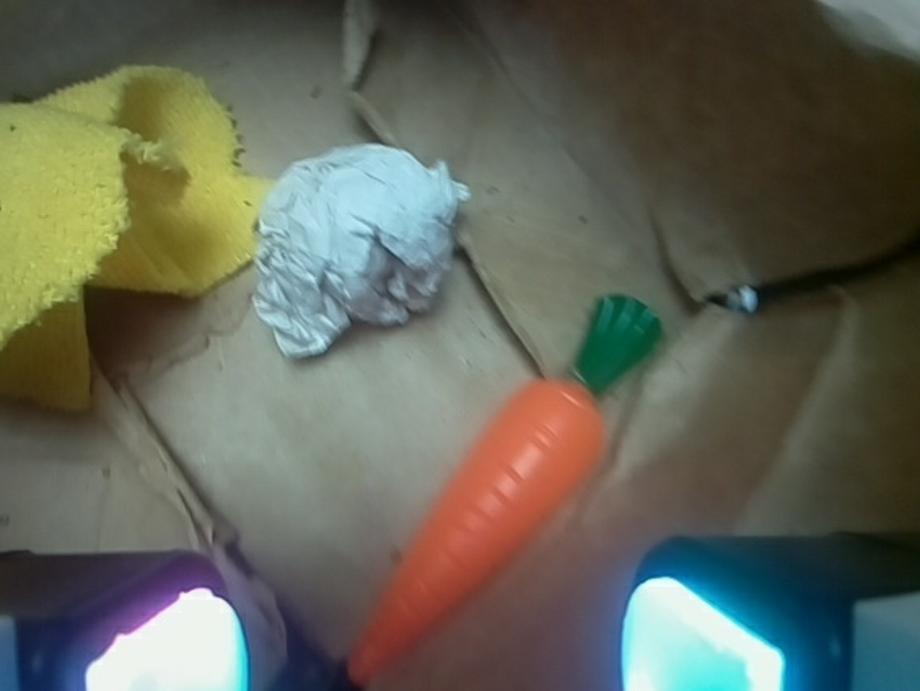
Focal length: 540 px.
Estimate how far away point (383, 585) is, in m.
0.151
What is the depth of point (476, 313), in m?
0.171
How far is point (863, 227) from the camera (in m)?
0.117
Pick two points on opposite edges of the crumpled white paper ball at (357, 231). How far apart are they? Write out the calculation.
True size: about 5.6 cm
Edges: (330, 346), (379, 145)
Size in pixels = sqrt((379 - 330)^2 + (346 - 145)^2) = 207 px
